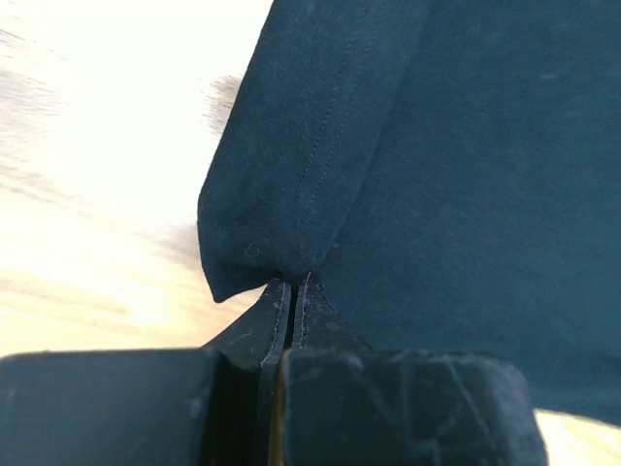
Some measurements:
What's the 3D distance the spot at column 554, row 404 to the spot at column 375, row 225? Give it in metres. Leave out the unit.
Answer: 0.152
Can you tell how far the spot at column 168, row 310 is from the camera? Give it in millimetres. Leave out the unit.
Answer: 167
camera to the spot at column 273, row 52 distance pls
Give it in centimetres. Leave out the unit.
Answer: 13.4
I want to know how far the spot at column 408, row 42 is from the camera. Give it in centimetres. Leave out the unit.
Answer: 13.9
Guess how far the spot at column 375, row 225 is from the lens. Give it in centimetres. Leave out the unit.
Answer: 16.4
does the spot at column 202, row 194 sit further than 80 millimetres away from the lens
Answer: Yes.
